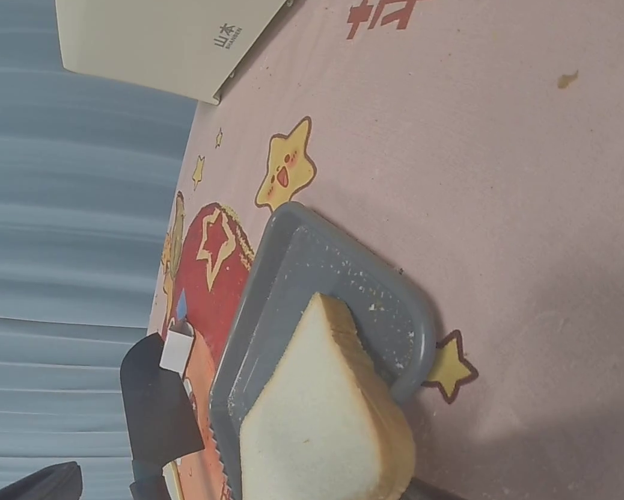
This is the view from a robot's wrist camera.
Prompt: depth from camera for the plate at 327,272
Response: I'd say 126 millimetres.

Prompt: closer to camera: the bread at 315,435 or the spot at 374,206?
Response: The bread at 315,435 is closer.

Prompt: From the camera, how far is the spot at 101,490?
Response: Roughly 1561 millimetres.

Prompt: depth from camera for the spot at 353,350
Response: Looks like 97 millimetres.

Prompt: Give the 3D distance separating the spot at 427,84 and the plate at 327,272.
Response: 79 millimetres or so.

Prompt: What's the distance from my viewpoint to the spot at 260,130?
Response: I'd say 217 millimetres.

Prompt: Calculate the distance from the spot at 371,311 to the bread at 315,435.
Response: 44 millimetres

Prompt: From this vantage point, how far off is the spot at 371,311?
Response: 105 millimetres from the camera.

